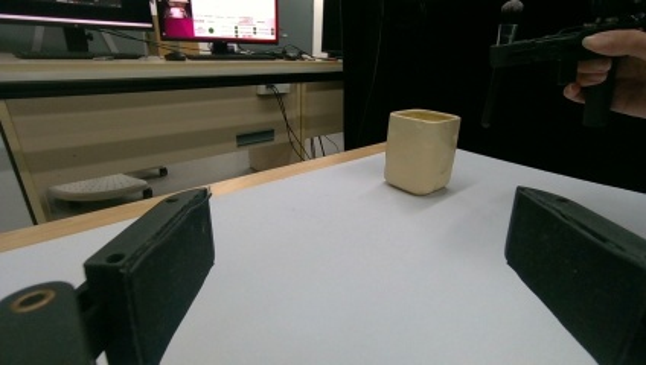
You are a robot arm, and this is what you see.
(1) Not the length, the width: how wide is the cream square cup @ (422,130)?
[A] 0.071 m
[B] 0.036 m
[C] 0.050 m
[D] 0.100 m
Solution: [D] 0.100 m
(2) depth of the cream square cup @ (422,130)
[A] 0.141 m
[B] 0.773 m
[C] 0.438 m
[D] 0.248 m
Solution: [C] 0.438 m
